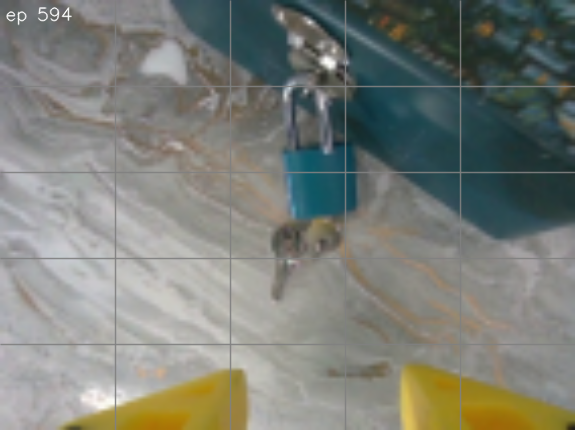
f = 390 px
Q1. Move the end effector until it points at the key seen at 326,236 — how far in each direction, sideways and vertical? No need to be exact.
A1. 0 centimetres right and 1 centimetre up.

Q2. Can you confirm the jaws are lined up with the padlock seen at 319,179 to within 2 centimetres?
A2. nope

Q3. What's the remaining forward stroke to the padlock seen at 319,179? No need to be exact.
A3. About 6 centimetres, forward only.

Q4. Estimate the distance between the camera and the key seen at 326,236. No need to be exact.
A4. The depth is 15 centimetres.

